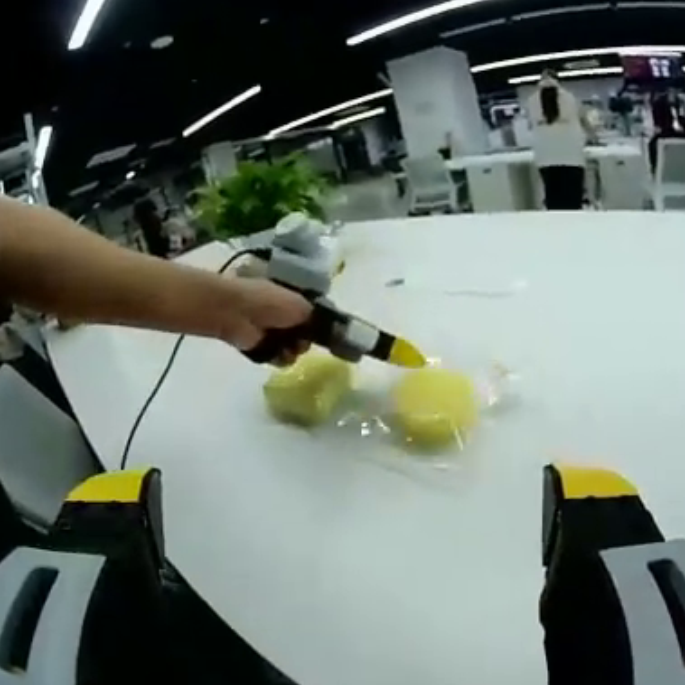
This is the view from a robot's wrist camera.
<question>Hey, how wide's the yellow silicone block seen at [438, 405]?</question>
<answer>About 7.6 centimeters.</answer>
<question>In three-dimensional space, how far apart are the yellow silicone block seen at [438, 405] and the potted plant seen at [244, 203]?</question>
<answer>About 79.6 centimeters.</answer>
